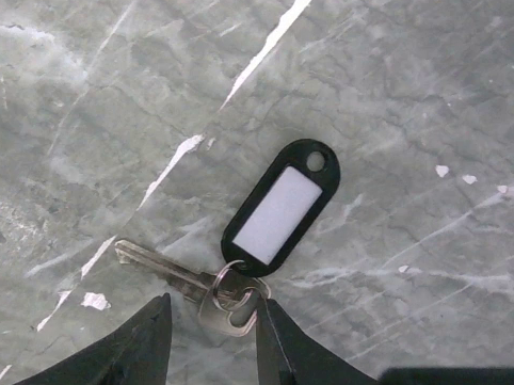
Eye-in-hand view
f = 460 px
Would it be false to say the silvery key at pixel (182,276) is to the left of the black-framed white-label tag at pixel (282,213) from the camera's view?
a. yes
b. no
b
Tallying items from right to left across the image, does the black-framed white-label tag at pixel (282,213) get tallied before the silvery key at pixel (182,276)?
a. yes
b. no
a
